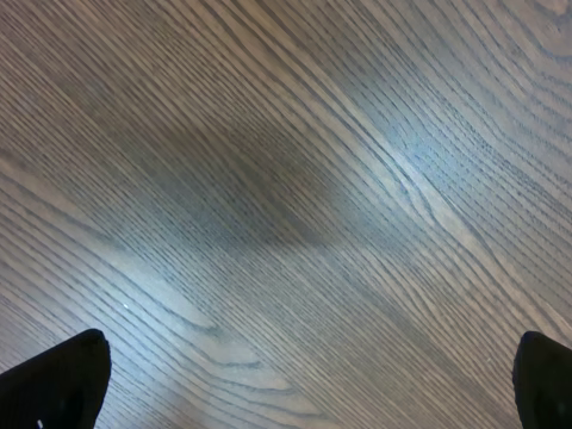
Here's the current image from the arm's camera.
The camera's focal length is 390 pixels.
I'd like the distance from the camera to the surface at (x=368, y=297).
Around 9.9 inches.
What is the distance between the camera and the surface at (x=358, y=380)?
Around 10.5 inches.
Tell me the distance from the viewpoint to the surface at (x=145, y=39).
Around 8.6 inches.
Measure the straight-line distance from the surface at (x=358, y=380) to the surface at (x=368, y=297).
Around 2.5 inches.
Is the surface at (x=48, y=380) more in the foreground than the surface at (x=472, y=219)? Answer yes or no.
Yes.
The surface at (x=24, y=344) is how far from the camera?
Around 10.5 inches.
